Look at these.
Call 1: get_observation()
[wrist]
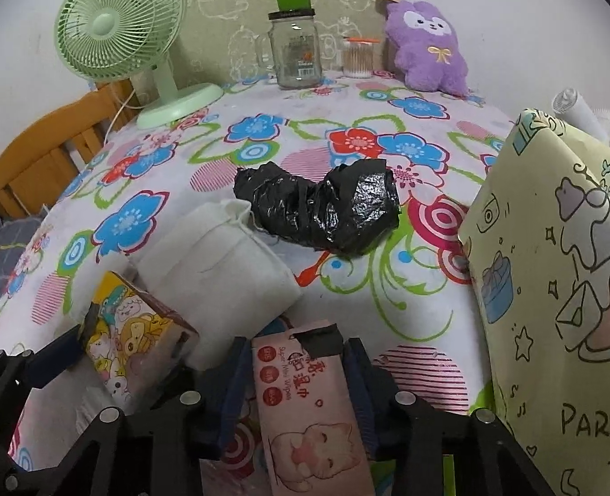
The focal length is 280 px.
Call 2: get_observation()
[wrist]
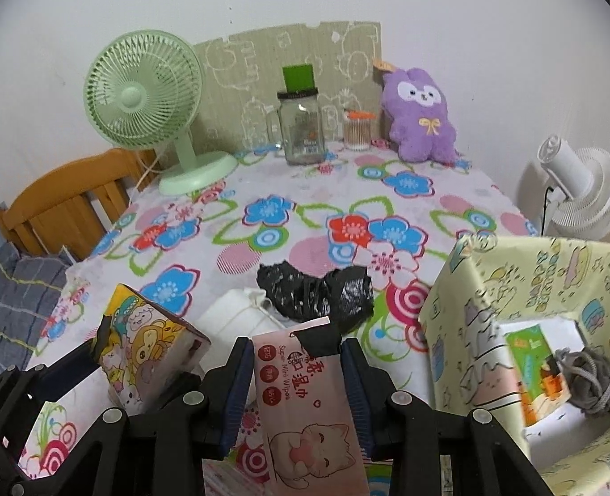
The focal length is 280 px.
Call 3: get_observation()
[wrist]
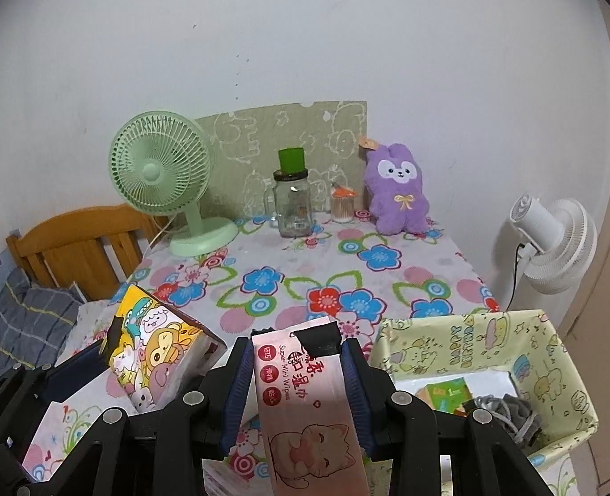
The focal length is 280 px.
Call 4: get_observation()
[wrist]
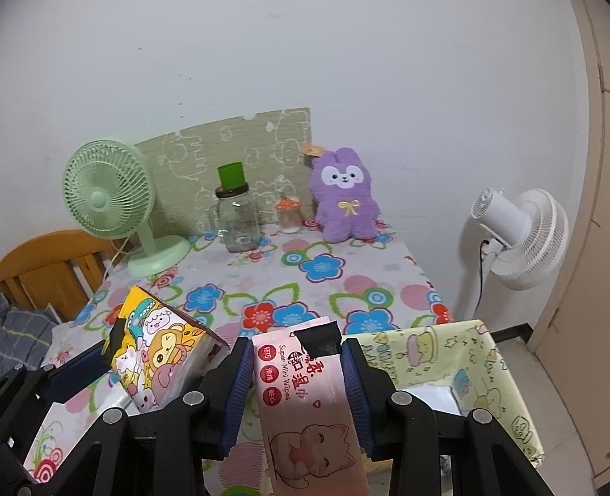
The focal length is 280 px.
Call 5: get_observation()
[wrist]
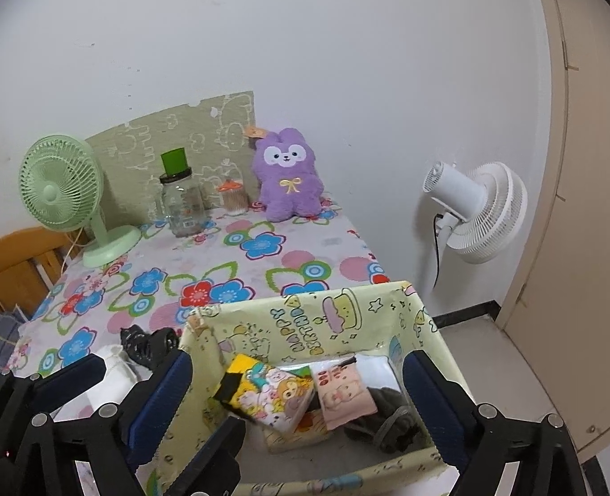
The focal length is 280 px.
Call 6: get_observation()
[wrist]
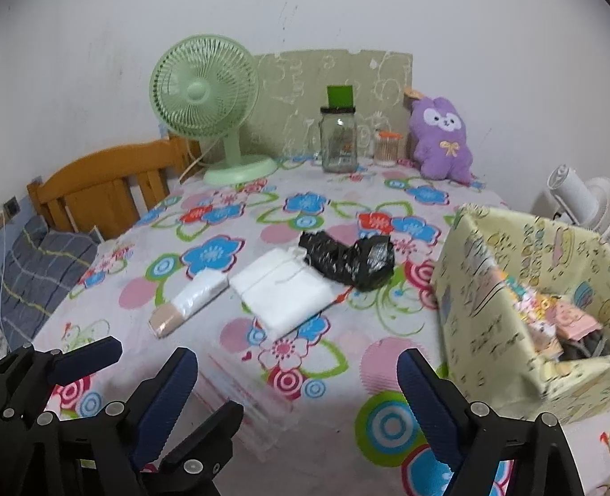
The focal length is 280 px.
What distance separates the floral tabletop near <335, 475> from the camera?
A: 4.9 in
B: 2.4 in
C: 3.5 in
A
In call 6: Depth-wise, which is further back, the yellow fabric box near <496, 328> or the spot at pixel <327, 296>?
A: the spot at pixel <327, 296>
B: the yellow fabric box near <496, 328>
A
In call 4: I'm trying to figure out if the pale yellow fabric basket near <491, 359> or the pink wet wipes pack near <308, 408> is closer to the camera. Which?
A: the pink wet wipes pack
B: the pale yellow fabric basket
A
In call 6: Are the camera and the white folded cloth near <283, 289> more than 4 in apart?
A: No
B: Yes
B
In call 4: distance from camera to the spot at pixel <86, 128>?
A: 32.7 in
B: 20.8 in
B
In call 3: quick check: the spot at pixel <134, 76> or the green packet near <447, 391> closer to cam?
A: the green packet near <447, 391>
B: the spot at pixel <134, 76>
A
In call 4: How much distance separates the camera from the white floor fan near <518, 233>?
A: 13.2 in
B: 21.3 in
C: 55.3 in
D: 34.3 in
B
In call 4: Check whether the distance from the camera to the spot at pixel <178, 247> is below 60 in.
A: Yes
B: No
A
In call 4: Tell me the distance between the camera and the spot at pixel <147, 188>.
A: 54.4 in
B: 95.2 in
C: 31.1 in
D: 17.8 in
D
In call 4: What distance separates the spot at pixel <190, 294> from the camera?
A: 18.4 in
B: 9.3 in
A
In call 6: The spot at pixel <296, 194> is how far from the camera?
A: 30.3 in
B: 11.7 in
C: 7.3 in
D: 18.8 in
D
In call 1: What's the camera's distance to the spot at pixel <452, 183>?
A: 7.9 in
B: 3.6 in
A
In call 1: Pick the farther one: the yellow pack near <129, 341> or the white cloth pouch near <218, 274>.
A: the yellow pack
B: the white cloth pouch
B
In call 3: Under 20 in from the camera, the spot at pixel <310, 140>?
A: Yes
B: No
B
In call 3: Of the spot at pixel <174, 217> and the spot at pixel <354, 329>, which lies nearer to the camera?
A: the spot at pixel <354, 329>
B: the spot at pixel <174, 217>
A
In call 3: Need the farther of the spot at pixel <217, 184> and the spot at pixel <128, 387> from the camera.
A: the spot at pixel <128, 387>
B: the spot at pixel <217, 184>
B
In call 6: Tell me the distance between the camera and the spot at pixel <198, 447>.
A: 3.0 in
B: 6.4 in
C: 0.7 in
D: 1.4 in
A
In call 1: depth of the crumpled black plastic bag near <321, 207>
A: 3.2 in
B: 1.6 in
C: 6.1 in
C
